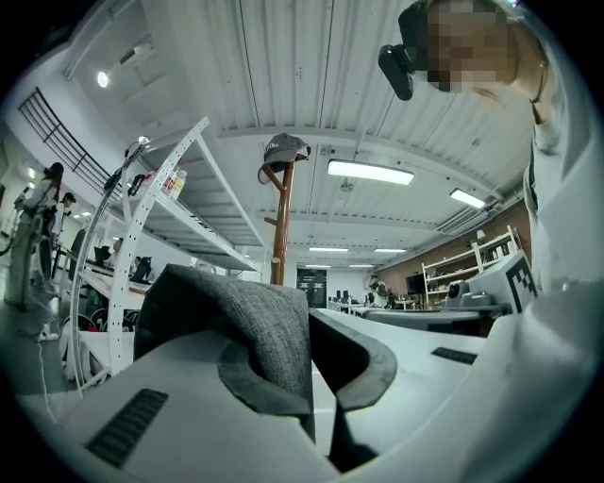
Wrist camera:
Prompt: When you look at this picture and think about how far things are from the camera, which would you say is nearer, pixel [295, 259] or pixel [403, 231]? Tell me briefly.
Response: Pixel [403, 231] is closer.

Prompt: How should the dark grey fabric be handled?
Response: Grip it firmly by a fold and lift it gently so it doesn't snag.

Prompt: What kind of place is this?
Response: A large indoor workshop or lab

Prompt: Work out how far the cap near [285, 150] is from the camera's viewpoint. Tell me briefly.
Response: 40 centimetres or so.

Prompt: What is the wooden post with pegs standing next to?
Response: A white metal shelving unit

